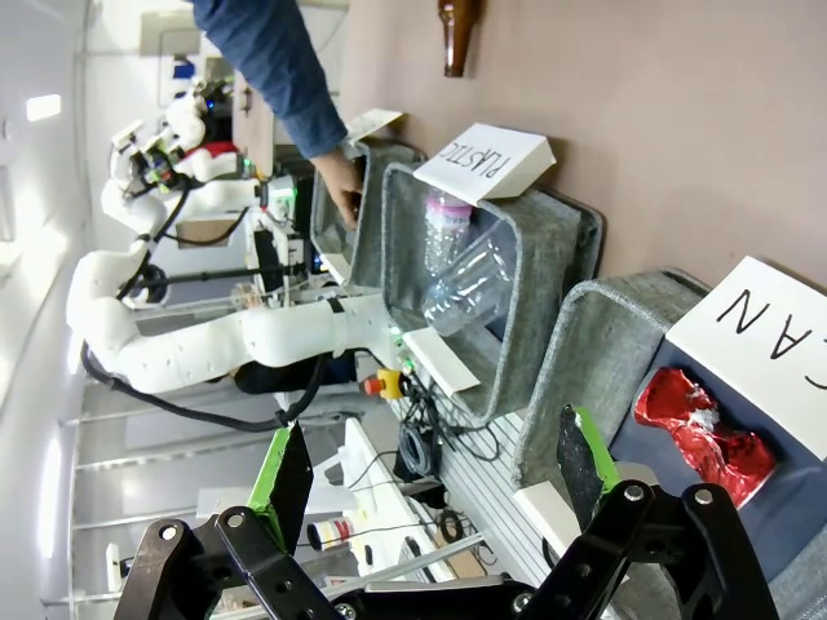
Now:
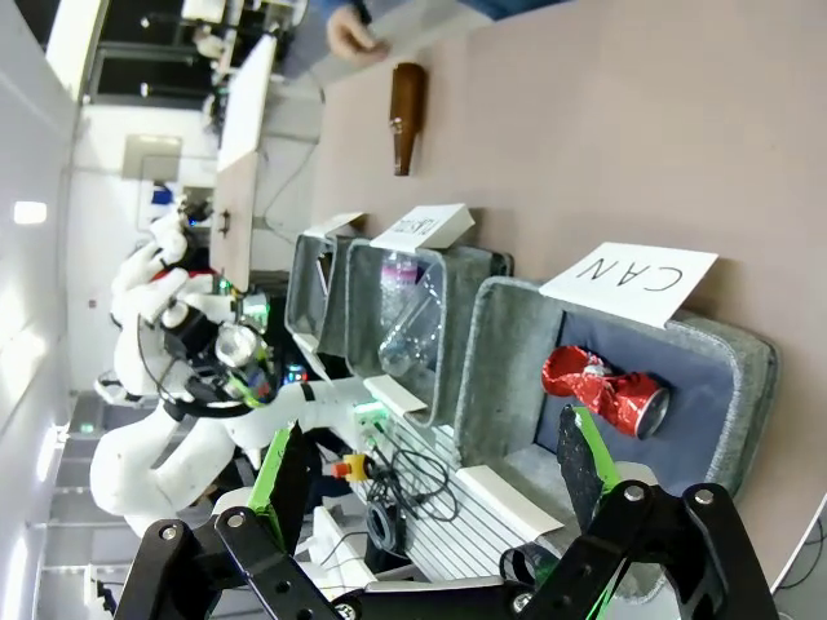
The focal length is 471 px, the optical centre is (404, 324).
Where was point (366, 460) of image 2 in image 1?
[401, 378]
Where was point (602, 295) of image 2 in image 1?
[753, 371]
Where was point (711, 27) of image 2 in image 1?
out of view
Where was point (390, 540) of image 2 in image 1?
[425, 465]
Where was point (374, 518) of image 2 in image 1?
[408, 440]
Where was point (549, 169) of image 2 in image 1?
[668, 113]
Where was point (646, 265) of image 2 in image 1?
[807, 329]
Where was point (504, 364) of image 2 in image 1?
[587, 376]
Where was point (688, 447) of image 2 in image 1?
[780, 523]
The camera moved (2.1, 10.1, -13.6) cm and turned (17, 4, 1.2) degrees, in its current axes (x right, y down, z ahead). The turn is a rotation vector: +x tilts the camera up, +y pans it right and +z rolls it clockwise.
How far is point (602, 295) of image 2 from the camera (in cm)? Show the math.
Match in image 1: (753, 371)
Lens distortion: too large to triangulate
Depth by eye ≈ 32.9 cm
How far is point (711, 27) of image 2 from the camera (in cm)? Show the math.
Match in image 1: out of view, so can't triangulate
Depth by eye ≈ 29.6 cm
